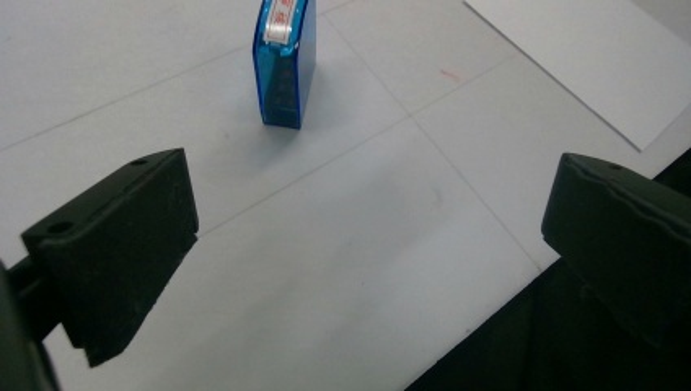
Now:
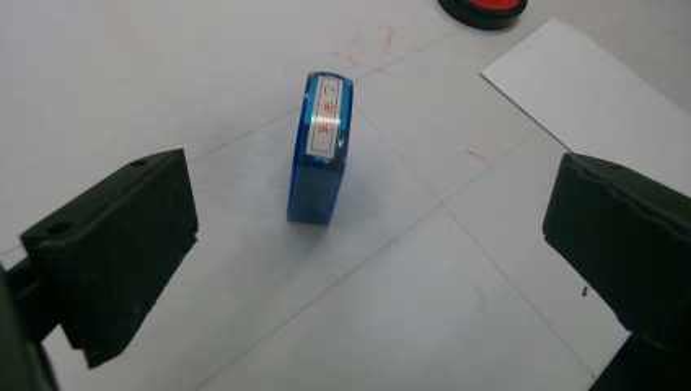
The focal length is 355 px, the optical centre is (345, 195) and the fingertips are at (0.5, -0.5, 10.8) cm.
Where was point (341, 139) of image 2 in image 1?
[295, 27]
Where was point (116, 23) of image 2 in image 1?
out of view
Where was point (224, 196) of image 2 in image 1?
[208, 102]
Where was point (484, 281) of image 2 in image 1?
[443, 183]
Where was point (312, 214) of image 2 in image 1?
[282, 116]
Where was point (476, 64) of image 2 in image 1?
out of view
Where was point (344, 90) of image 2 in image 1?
out of view
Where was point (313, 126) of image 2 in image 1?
[270, 16]
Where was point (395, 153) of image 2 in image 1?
[368, 70]
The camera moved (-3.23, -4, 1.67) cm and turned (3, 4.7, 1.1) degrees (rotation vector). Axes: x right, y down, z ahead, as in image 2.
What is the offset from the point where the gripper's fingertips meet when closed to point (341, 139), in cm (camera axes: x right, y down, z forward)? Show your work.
Same point in image 1: (295, 27)
Lens distortion: small
With the camera's turn undone = (295, 27) rotated by (-3, -4.7, -1.1) degrees = (263, 48)
Shift in y = 48 - 139 = -91 px
Pixels from centre = 48 - 195 = -147 px
Depth = (focal length × move down - pixels from centre × move ahead) / shift = (355 × (-4) - (-147) × 1.67) / (-91) = (-1420 - (-245.49)) / (-91) = -1174.51 / (-91) = 12.9 cm
Right of the camera = (x - centre x) × depth / focal length = (341 - 345) × 12.9 / 355 = -0.1 cm
Down from the camera = (y - centre y) × depth / focal length = (139 - 195) × 12.9 / 355 = -2.0 cm
Offset = (right, down, depth) - fingertips = (-0.1, -2.0, 12.9) - (0.5, -0.5, 10.8) = (-0.6, -1.5, 2.1) cm
Between the fingers? no
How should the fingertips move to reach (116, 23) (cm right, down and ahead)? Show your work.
Same point in image 1: out of view, so can't triangulate
Depth by eye ≈ 20.8 cm
Right of the camera ≈ -13.6 cm
Down from the camera ≈ -10.2 cm
Offset = (right, down, depth) - fingertips = (-13.6, -10.2, 20.8) - (0.5, -0.5, 10.8) = (-14.1, -9.7, 10.0) cm
Between the fingers? no
